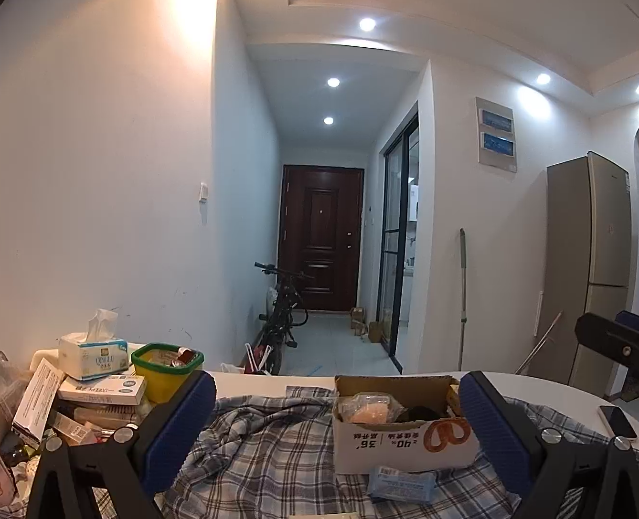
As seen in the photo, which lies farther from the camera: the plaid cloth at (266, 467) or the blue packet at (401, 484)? plaid cloth
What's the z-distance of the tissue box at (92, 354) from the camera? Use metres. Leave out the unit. 0.375
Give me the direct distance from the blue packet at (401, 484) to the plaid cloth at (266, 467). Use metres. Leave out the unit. 0.178
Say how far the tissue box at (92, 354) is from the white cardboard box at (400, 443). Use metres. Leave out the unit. 0.510
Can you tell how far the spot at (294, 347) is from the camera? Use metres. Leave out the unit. 2.827
